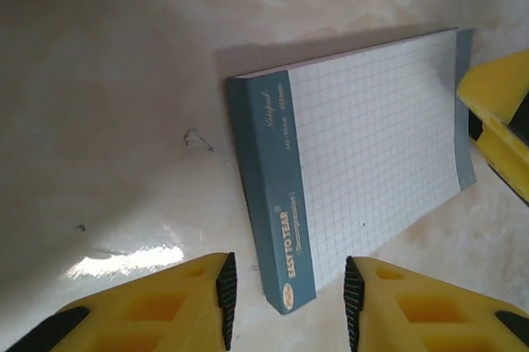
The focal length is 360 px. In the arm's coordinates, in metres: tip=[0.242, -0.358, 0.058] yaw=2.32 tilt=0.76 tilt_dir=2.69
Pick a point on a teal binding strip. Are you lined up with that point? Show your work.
Teal binding strip: at (272, 184)
Spot straight below the gripper: (207, 219)
Offset right in the picture ≈ 0.017 m
Offset up in the picture ≈ 0.013 m
Picture right, in the arm's axes = (cos(yaw), sin(yaw)) = (cos(2.32), sin(2.32)) = (-0.681, 0.732)
Picture up, in the arm's axes = (-sin(yaw), cos(yaw)) = (-0.732, -0.681)
Move = offset right × picture right + offset up × picture up = 0.017 × (-0.681, 0.732) + 0.013 × (-0.732, -0.681) = (-0.021, 0.004) m
Goal = tip + move = (0.242, -0.358) + (-0.021, 0.004) = (0.221, -0.354) m
Distance to move = √((-0.021)² + 0.004²) = 0.021 m
Lined up (within 0.02 m)? 0.021 ≥ 0.02, so no
